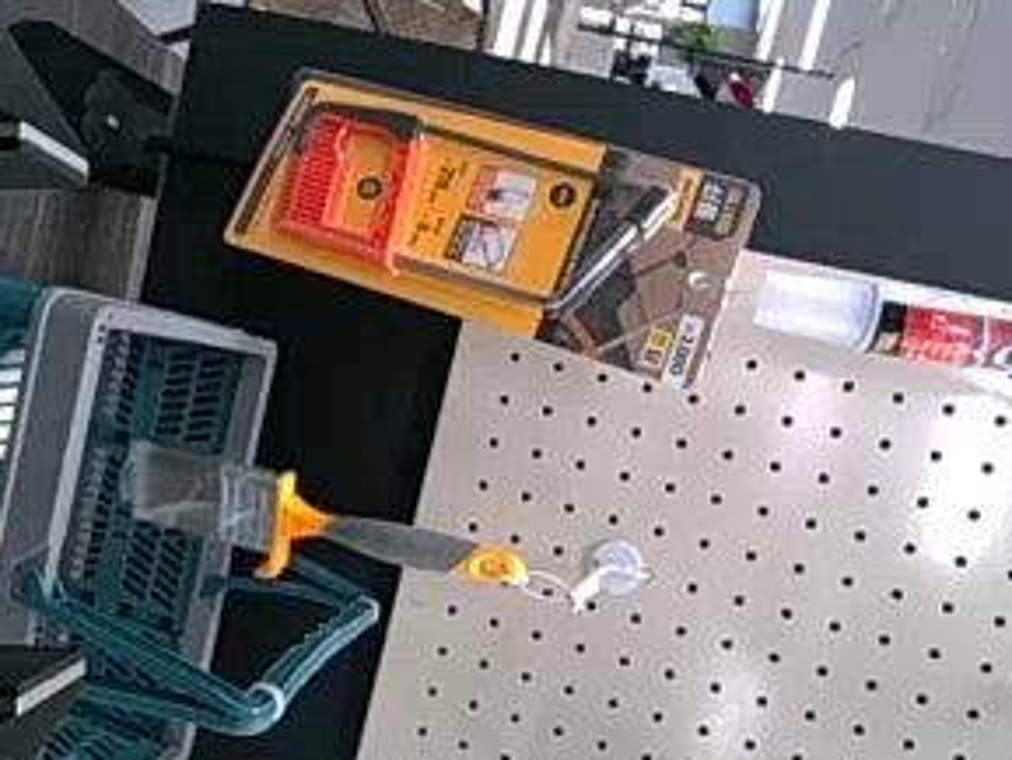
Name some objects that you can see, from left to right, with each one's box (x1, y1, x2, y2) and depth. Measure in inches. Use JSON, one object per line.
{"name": "yellow tool package", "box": [228, 70, 760, 385], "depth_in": 15.8}
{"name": "white pegboard hook", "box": [571, 539, 655, 613], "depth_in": 19.0}

